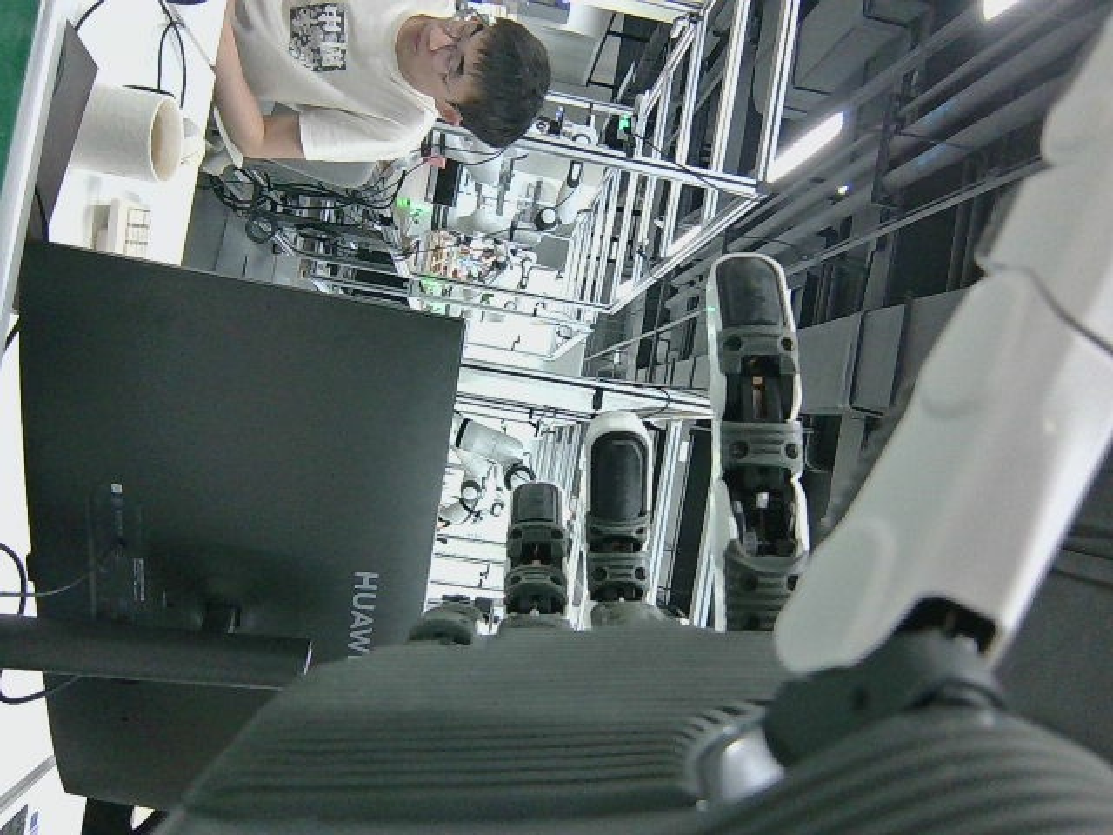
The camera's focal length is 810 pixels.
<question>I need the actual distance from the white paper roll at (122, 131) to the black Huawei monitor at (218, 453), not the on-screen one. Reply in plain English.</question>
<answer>About 36.7 cm apart.</answer>
